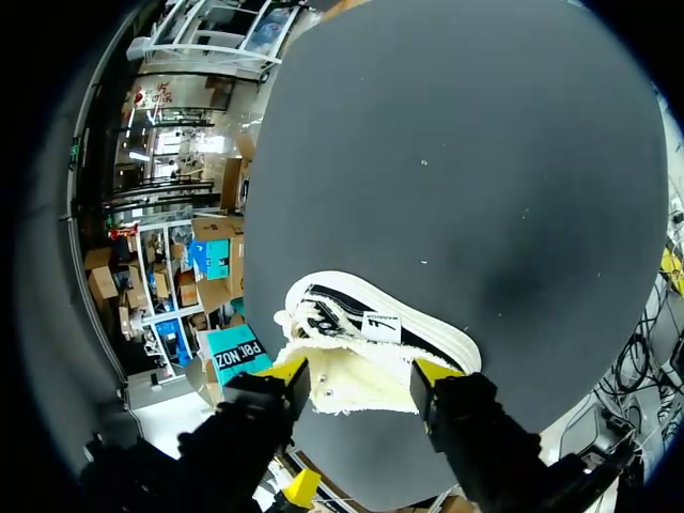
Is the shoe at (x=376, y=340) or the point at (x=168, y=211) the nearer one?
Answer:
the shoe at (x=376, y=340)
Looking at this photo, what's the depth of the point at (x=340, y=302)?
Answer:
23.6 cm
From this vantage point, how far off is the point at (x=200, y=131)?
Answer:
301.0 cm
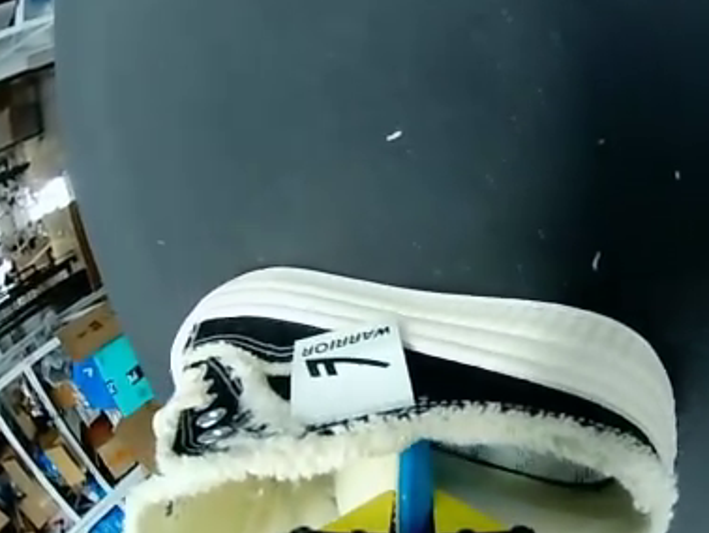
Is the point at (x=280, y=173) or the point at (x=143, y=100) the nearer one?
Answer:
the point at (x=280, y=173)
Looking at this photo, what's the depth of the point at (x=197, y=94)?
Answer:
18.4 cm
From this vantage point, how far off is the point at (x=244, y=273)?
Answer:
21.6 cm
